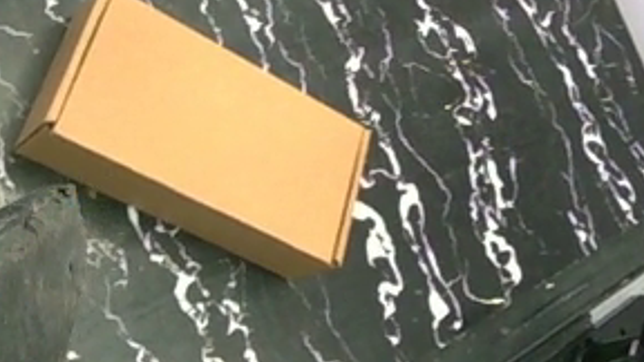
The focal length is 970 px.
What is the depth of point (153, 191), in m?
0.510
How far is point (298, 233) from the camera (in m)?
0.539
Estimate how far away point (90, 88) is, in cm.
49.1
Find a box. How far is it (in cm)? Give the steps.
Pixel: (166, 121)
Endpoints: (53, 64), (352, 202)
Apparent size = sqrt((352 - 53)**2 + (202 - 64)**2) = 329 px
Actual size ~ 18.5 cm
Distance from the camera = focal length * actual size / apparent size = 970 * 18.5 / 329 = 54.5 cm
